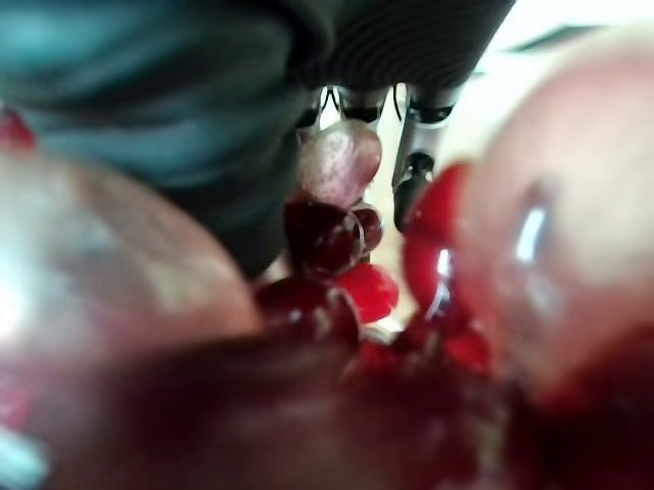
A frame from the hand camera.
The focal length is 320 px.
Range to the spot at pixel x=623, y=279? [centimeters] About 8.6 centimeters
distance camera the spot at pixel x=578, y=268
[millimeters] About 92 millimeters
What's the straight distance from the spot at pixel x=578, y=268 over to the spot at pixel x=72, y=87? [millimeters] About 127 millimeters
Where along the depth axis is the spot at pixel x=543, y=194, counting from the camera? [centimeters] About 11.1 centimeters
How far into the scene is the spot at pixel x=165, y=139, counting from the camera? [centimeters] About 6.5 centimeters
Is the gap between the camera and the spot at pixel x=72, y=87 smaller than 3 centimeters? No
